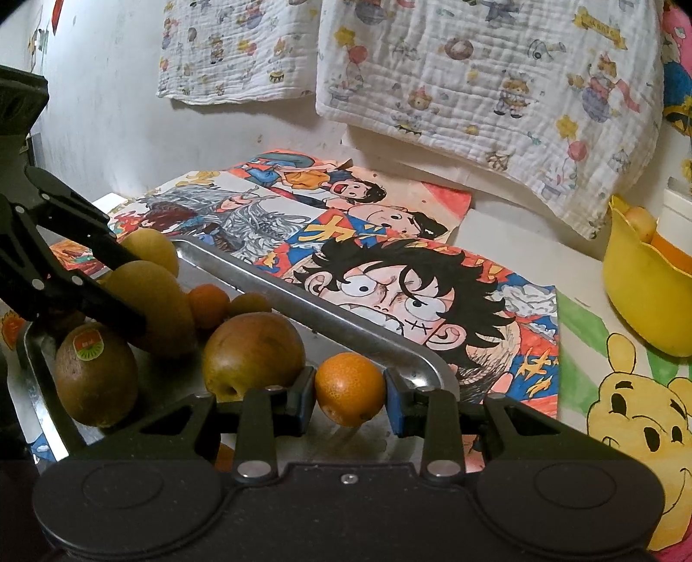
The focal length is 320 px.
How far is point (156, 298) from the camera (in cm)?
16.4
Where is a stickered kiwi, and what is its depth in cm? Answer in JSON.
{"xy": [95, 381], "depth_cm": 11.9}
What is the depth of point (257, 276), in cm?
24.8
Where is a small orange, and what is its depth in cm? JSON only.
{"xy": [349, 387], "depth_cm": 12.4}
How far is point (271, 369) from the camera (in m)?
0.13
